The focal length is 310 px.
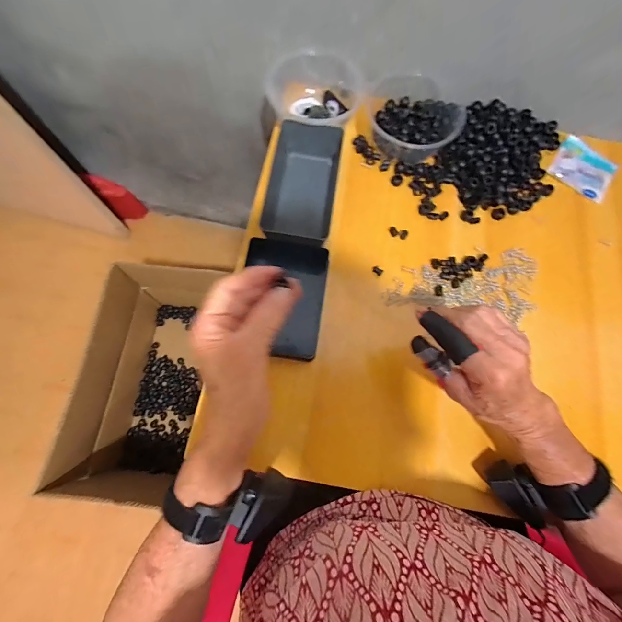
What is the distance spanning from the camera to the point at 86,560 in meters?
0.733

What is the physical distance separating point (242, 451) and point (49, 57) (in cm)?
81.6

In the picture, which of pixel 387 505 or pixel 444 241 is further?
pixel 444 241

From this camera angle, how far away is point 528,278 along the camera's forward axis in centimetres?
44.3

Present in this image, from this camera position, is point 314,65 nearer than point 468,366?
No

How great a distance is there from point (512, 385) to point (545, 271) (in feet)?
0.897

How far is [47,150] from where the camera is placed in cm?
72.1

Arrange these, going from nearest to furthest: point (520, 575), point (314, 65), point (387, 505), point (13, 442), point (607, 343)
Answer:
point (520, 575) < point (387, 505) < point (607, 343) < point (314, 65) < point (13, 442)

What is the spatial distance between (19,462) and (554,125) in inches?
53.50

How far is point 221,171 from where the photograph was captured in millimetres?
834

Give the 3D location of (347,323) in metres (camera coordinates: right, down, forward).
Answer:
(0.051, 0.017, 0.417)

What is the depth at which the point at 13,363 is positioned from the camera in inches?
33.74

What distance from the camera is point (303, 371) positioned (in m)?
0.389

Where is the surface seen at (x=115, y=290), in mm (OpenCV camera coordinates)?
(-420, -42, 690)

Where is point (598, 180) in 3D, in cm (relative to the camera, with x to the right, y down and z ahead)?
(46.2, -20.7, 50.1)

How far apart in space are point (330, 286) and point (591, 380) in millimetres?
367

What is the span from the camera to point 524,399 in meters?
0.274

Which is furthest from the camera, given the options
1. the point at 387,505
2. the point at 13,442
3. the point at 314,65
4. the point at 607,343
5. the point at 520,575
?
the point at 13,442

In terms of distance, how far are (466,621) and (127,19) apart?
86.1 cm

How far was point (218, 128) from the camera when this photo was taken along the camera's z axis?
2.324ft

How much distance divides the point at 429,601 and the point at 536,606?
7.3 cm

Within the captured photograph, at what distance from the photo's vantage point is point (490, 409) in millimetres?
274
